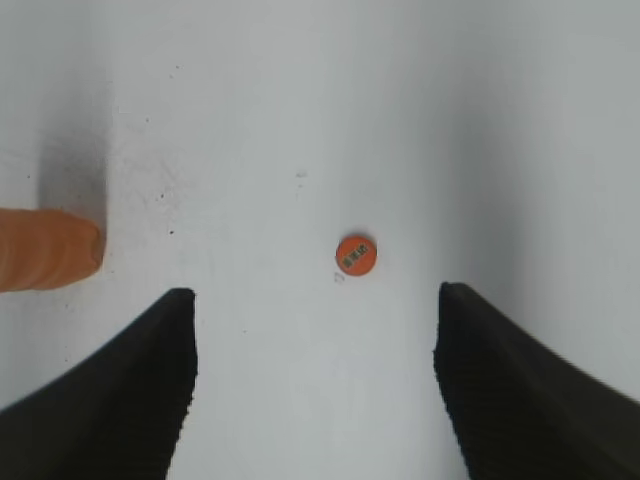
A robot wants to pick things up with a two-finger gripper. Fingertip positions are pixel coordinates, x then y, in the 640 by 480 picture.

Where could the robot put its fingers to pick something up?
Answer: [[339, 224], [374, 286]]

